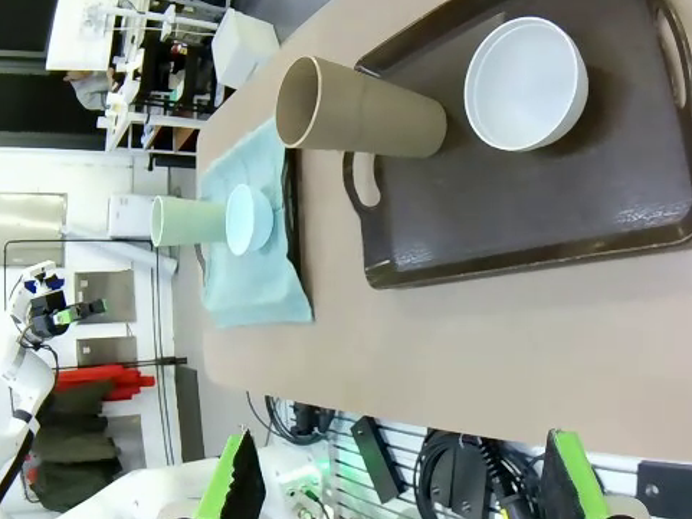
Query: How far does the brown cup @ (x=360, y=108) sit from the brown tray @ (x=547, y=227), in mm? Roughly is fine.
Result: 204 mm
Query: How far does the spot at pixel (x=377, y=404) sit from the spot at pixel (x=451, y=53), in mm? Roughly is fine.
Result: 476 mm
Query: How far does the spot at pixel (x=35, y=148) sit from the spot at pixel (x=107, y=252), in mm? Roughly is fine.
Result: 934 mm
